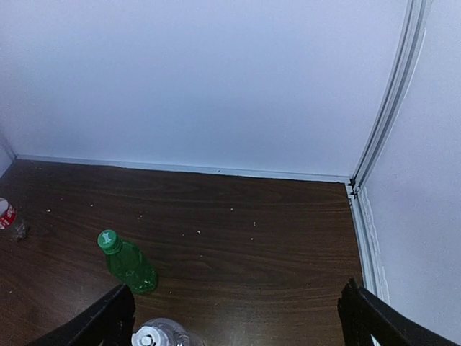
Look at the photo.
Cutting a taut straight cable from the camera to each object, which object, the green bottle near (127, 263) or the white cap near (148, 335), gets the shorter cable? the white cap
Using screen coordinates where y increases downward, is the dy needed to move a cursor from the green bottle near (127, 263) to the white cap near (148, 335) negative or positive? positive
Would an on-camera flash light the green bottle near (127, 263) more strongly than the white cap near (148, 335)? no
